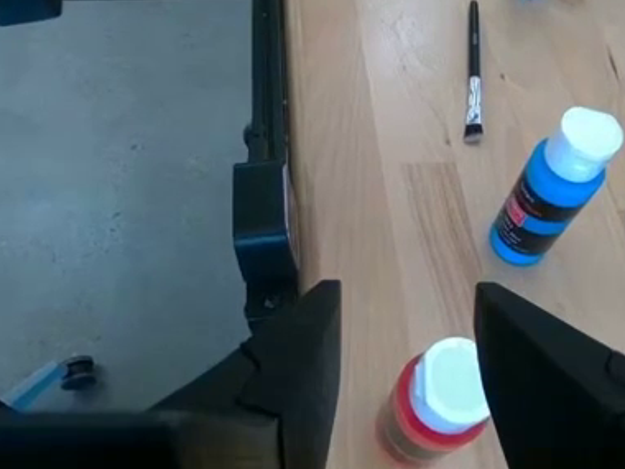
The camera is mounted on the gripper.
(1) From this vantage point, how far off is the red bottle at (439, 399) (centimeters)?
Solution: 16.0
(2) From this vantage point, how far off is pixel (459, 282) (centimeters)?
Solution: 28.8
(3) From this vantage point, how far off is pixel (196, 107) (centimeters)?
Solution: 145.5
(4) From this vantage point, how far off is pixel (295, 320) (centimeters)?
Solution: 8.6
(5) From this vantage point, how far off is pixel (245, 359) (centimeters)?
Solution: 7.3
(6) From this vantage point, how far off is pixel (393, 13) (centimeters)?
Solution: 39.4
